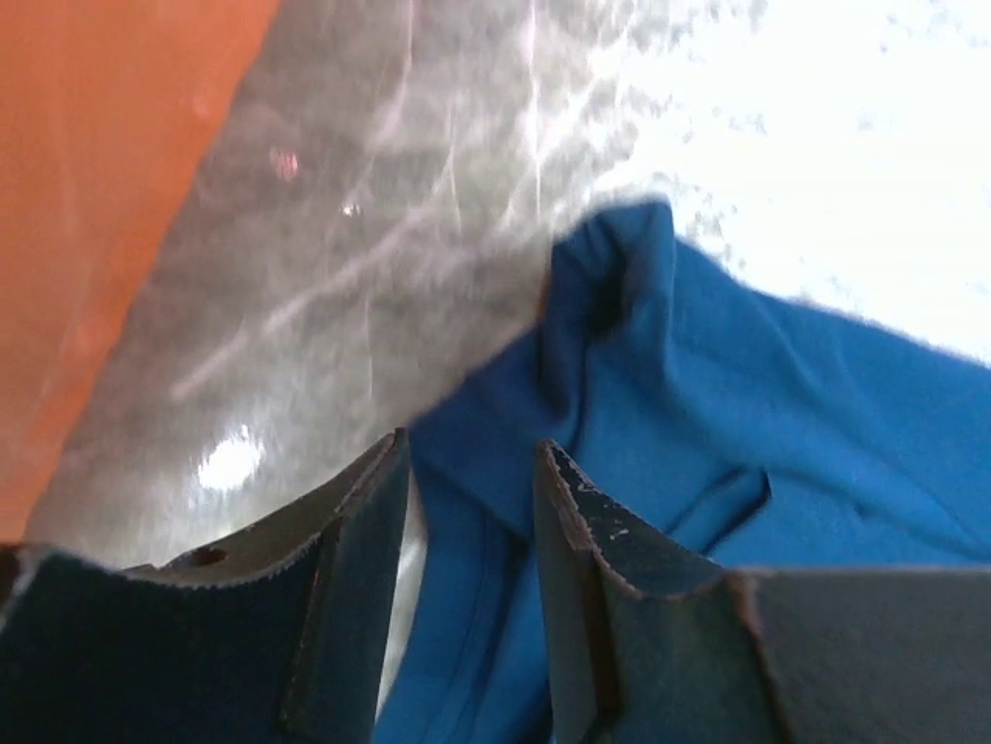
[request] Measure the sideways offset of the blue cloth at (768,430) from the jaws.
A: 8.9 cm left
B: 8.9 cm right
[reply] B
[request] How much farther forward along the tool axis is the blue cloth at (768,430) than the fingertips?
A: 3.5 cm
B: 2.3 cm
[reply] B
